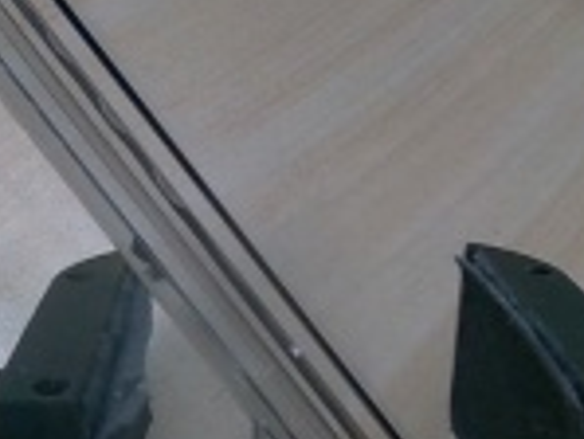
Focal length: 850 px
Prompt: What's the range from the camera to the spot at pixel (x=209, y=56) in cm? Answer in a sentence.
Response: The camera is separated from the spot at pixel (x=209, y=56) by 15.1 centimeters.

Prompt: I'd like to know which is nearer the camera: the spot at pixel (x=405, y=335) or the spot at pixel (x=209, y=342). Answer in a sentence.
Response: In the depth comparison of the spot at pixel (x=405, y=335) and the spot at pixel (x=209, y=342), the closer one is the spot at pixel (x=209, y=342).

Prompt: Which would the camera see as farther away: the spot at pixel (x=284, y=425) or the spot at pixel (x=84, y=76)? Answer in a sentence.
Response: Between the spot at pixel (x=84, y=76) and the spot at pixel (x=284, y=425), the one that lies farther from the camera is the spot at pixel (x=84, y=76).

Prompt: Could you estimate how far the spot at pixel (x=401, y=205) is from the camera in cm? Answer in a sentence.
Response: In camera coordinates, the spot at pixel (x=401, y=205) has a depth of 14.9 centimeters.

